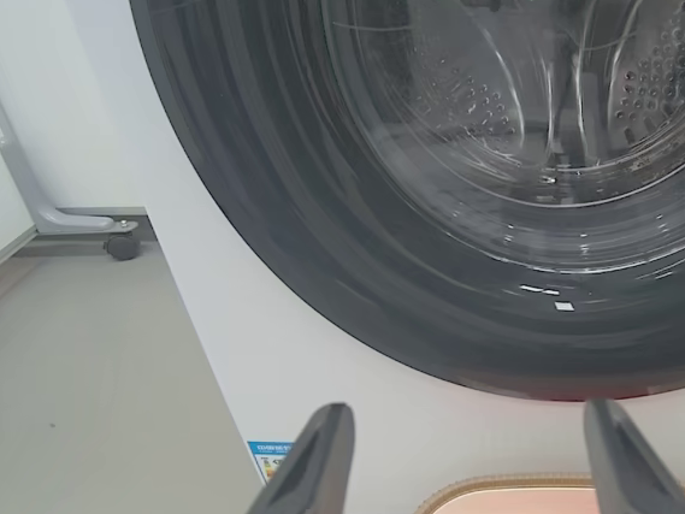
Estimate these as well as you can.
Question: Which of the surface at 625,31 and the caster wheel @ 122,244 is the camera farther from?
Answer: The caster wheel @ 122,244.

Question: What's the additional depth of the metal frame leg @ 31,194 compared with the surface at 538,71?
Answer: Roughly 32.8 in.

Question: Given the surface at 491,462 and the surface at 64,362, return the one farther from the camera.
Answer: The surface at 64,362.

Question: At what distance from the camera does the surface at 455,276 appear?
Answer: Roughly 14.4 in.

